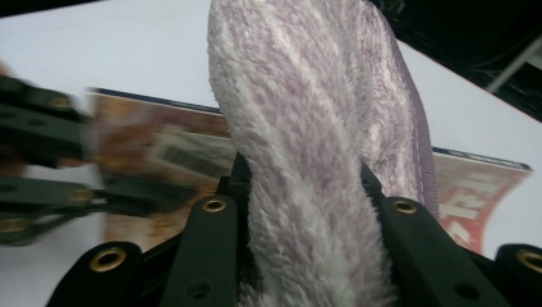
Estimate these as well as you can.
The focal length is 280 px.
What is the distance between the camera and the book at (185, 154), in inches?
About 5.0 inches
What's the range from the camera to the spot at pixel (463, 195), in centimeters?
About 18.1 centimeters
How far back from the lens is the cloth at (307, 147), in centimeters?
About 7.3 centimeters
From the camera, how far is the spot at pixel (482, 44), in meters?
About 1.285 meters
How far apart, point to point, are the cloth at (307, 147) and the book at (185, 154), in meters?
About 0.073 meters
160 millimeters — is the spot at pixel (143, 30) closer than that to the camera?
No
